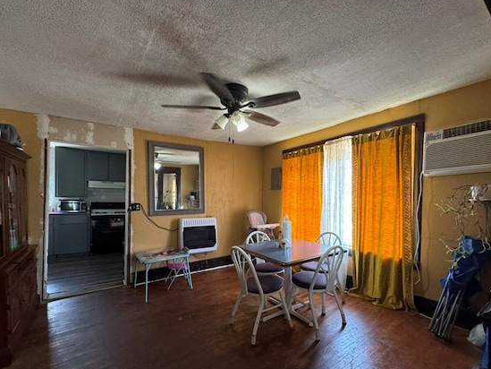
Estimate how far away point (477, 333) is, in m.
2.05
